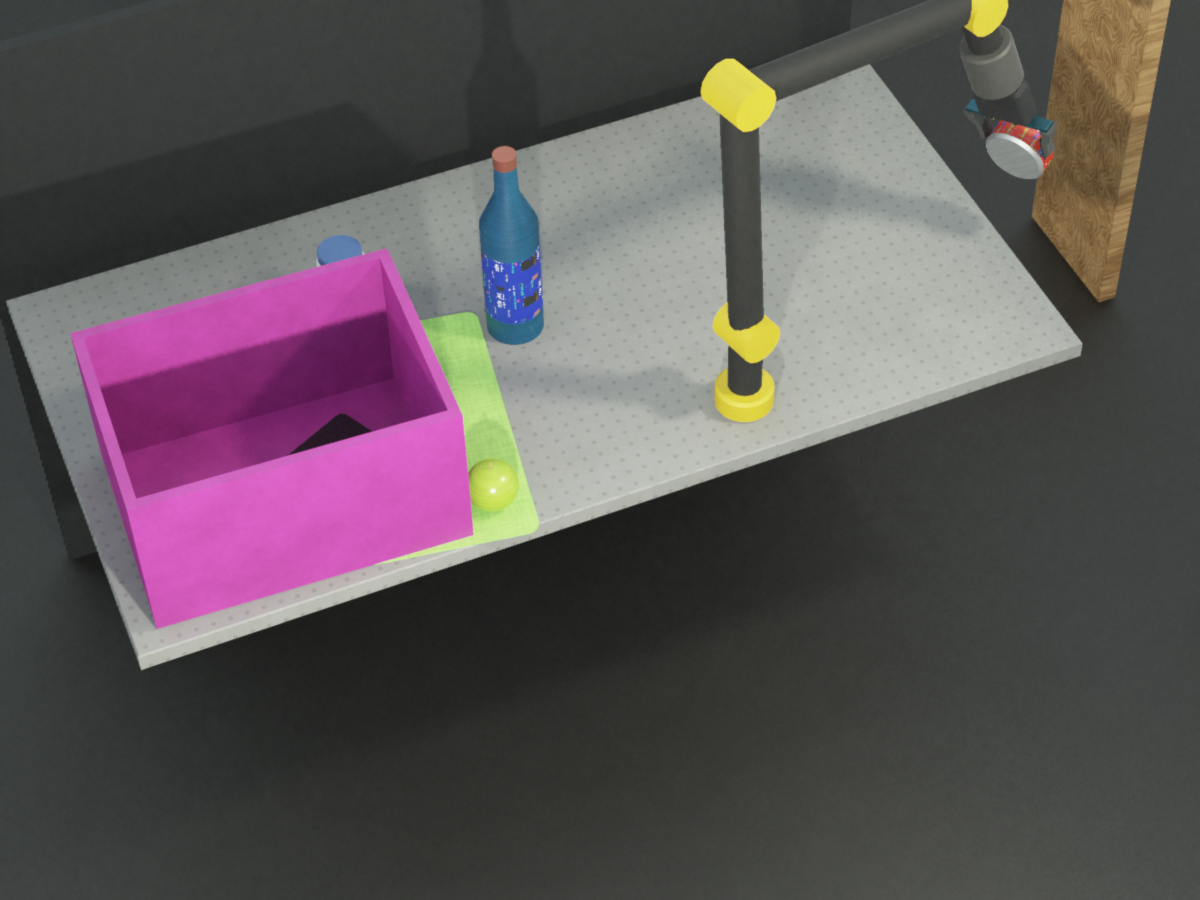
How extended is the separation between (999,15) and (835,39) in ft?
0.88

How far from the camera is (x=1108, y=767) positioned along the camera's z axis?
3.59m

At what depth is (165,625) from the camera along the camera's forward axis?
3018 mm

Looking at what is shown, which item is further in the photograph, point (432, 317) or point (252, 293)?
point (432, 317)

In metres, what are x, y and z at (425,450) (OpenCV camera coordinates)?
(-0.205, 0.001, 2.958)

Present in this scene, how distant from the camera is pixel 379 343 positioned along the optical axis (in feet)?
10.57

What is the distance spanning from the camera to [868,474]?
155.91 inches

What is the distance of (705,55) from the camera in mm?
3658

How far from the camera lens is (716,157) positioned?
355.3 cm

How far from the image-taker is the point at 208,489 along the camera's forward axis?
2.87 meters

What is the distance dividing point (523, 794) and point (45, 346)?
91.7cm

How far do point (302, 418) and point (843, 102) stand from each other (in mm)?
948

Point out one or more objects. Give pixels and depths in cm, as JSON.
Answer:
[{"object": "bottle", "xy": [511, 257], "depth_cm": 319.9}]

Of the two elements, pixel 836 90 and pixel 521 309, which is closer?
pixel 521 309

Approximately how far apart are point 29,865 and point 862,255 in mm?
1431

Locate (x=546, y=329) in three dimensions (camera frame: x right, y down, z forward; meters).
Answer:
(-0.071, -0.159, 3.337)

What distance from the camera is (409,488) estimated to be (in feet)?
9.83

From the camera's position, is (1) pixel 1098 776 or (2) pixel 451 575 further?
(2) pixel 451 575
